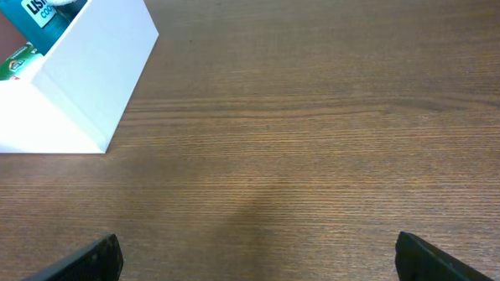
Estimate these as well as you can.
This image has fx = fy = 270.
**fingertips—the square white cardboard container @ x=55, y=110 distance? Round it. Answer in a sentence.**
The straight-line distance between the gripper tips and the square white cardboard container @ x=55, y=110 is 20 cm.

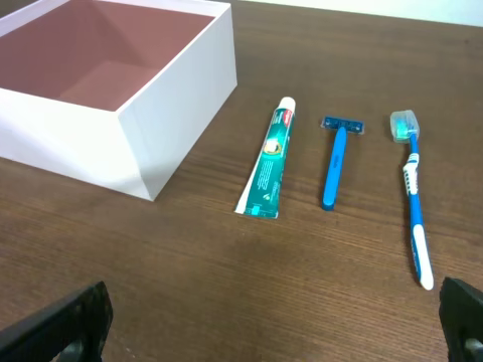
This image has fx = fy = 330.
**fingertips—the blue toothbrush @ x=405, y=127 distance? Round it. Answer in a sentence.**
The straight-line distance between the gripper tips and the blue toothbrush @ x=405, y=127 is 28 cm.

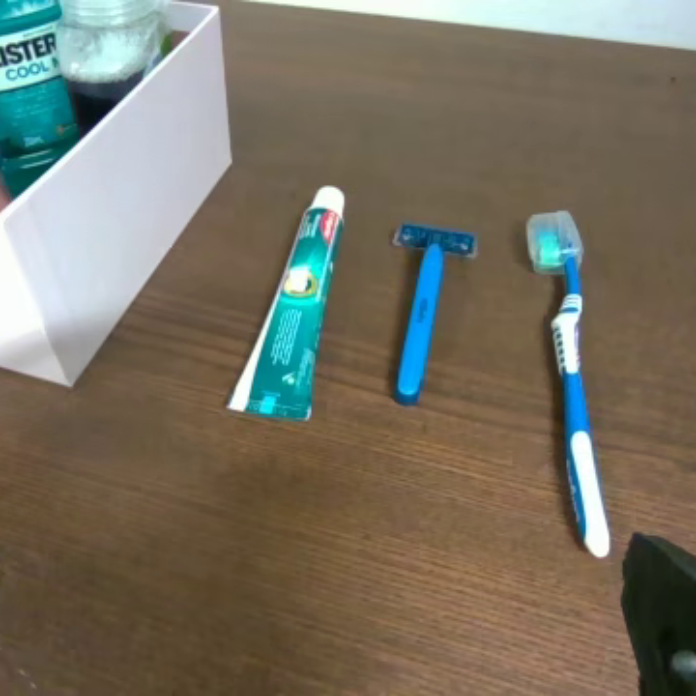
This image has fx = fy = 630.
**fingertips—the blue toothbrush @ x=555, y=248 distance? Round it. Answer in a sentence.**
The straight-line distance between the gripper tips and the blue toothbrush @ x=555, y=248 is 28 cm.

